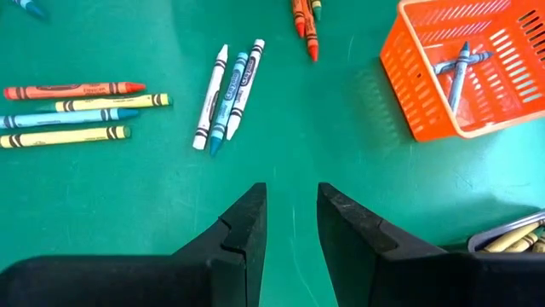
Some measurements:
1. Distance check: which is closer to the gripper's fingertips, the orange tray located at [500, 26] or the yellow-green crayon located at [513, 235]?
the yellow-green crayon
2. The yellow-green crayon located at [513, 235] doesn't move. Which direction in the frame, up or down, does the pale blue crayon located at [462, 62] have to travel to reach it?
down
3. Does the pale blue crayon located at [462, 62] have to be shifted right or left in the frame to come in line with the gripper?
left
